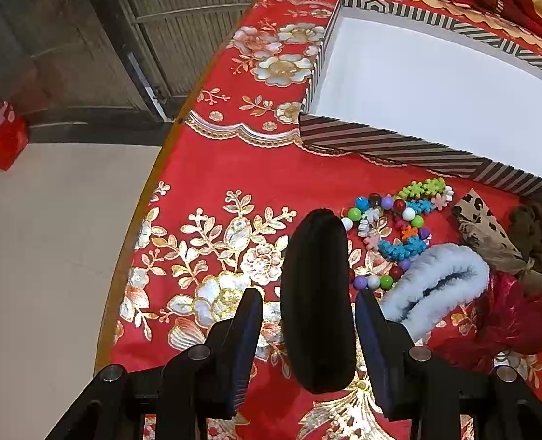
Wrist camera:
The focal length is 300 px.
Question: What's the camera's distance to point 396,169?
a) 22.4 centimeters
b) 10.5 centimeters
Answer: a)

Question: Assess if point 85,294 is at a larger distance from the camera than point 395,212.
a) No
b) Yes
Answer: b)

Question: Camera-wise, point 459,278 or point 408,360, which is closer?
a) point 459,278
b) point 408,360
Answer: b)

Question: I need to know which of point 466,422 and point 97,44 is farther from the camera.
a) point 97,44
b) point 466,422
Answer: a)

